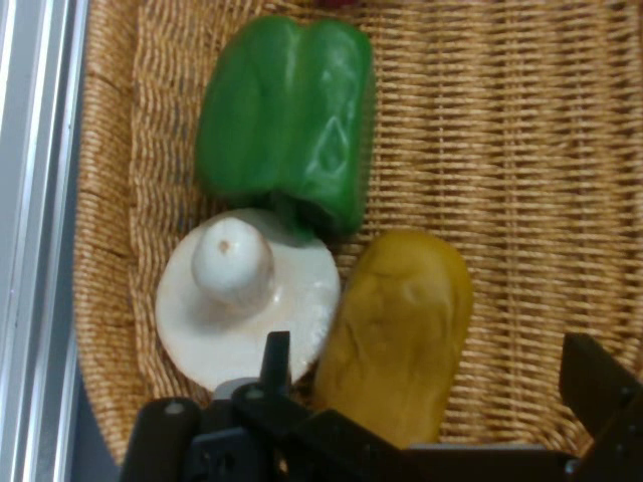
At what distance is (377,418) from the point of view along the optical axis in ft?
0.677

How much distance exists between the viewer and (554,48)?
264mm

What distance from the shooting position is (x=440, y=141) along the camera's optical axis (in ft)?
0.879

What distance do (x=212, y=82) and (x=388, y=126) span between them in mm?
82

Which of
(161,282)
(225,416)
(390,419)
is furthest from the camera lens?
(161,282)

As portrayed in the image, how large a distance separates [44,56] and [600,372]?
345mm

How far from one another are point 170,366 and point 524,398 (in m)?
0.142

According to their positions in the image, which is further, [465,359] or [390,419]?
[465,359]

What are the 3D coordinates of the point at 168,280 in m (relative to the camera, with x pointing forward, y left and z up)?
(0.241, 0.061, -0.016)

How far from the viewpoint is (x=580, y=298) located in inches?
9.77

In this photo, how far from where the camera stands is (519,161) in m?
0.259

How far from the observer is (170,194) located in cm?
26.1

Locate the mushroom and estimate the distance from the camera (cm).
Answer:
[240, 296], 20.7 cm

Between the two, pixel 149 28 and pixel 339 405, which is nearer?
pixel 339 405

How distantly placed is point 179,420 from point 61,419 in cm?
30.1

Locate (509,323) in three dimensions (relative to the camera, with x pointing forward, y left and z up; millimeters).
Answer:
(251, -77, -34)

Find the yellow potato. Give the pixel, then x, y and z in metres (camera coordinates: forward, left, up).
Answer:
(397, 330), at (0.208, -0.026, -0.031)

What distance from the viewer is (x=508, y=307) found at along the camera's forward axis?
252 mm

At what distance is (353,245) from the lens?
26.7 centimetres
